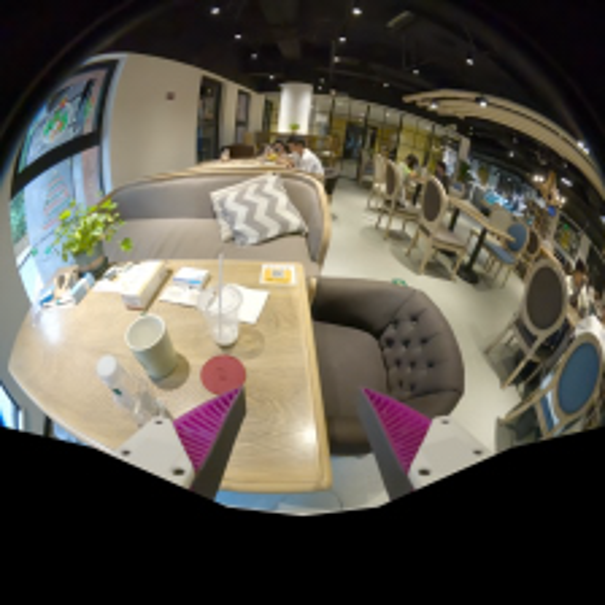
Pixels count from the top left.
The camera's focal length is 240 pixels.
point (465,376) z distance from camera ... 1.28 meters
extra camera distance point (460,311) compared to point (306,260) ... 0.65 meters
pixel of the grey tufted armchair ... (411,344)
